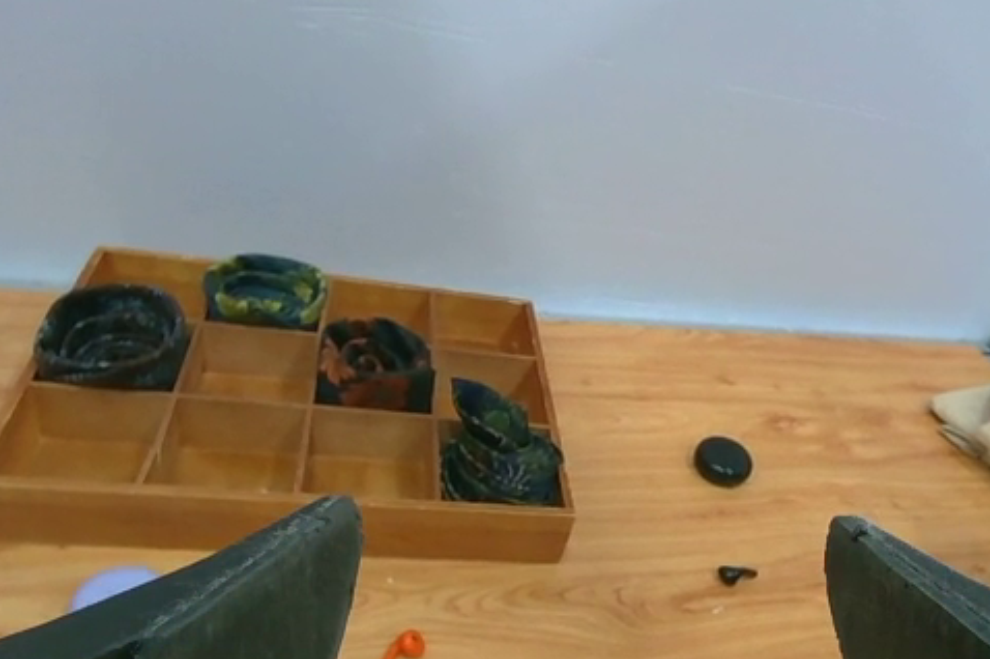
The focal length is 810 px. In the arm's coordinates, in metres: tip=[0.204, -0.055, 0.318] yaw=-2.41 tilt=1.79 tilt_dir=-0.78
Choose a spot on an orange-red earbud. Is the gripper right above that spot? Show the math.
Orange-red earbud: pixel (409, 643)
Going straight down, the gripper lands: below the image
Gap right in the image ≈ -0.039 m
Gap up in the image ≈ 0.189 m
Image right, in the arm's axes = (cos(yaw), sin(yaw)) = (cos(-2.41), sin(-2.41)) = (-0.744, -0.668)
Image up, in the arm's axes = (-sin(yaw), cos(yaw)) = (0.668, -0.744)
Move = gap right * image right + gap up * image up = -0.039 * (-0.744, -0.668) + 0.189 * (0.668, -0.744) = (0.155, -0.115) m
Goal = tip + move = (0.204, -0.055) + (0.155, -0.115) = (0.359, -0.170) m
Length of the move = sqrt(0.155^2 + (-0.115)^2) = 0.193 m
Lined up (within 0.02 m)? 0.193 >= 0.02, so no
